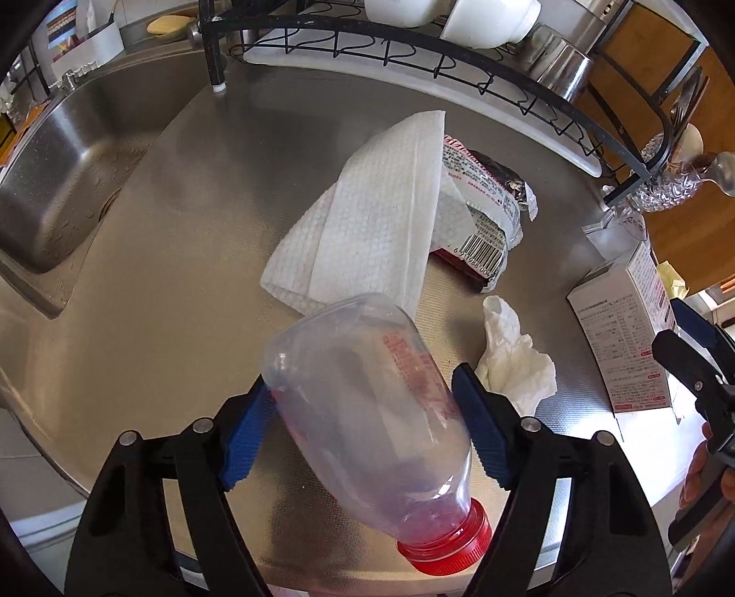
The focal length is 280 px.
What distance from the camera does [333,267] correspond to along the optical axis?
133mm

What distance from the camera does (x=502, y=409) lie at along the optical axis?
8.1cm

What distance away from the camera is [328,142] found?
0.175 meters

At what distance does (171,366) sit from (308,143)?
0.536 ft

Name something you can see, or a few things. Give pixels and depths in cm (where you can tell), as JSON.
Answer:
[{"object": "snack wrapper", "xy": [483, 216], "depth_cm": 14.3}, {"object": "white paper towel", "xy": [367, 229], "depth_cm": 14.3}, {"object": "sink", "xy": [59, 174]}, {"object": "red cap", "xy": [445, 551]}, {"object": "crumpled tissue", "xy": [509, 357], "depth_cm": 12.8}, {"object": "clear plastic bottle", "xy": [367, 390]}]

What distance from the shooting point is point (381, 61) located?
16.6 cm

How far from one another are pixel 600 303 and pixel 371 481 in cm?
17.5

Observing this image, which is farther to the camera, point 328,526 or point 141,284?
point 141,284

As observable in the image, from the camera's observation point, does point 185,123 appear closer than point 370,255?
No

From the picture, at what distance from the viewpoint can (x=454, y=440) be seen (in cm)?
8.4

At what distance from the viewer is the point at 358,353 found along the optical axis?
88 mm

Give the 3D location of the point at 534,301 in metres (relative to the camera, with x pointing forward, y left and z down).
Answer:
(0.163, -0.110, 0.004)

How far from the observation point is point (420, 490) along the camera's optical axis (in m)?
0.076

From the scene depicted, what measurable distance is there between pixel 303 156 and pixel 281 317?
0.354 ft

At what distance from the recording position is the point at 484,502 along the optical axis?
0.118 metres

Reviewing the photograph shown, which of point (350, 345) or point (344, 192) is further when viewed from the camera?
point (344, 192)

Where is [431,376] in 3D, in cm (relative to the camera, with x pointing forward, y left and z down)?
(9.3, -2.2, 2.8)

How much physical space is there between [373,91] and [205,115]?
14.7cm
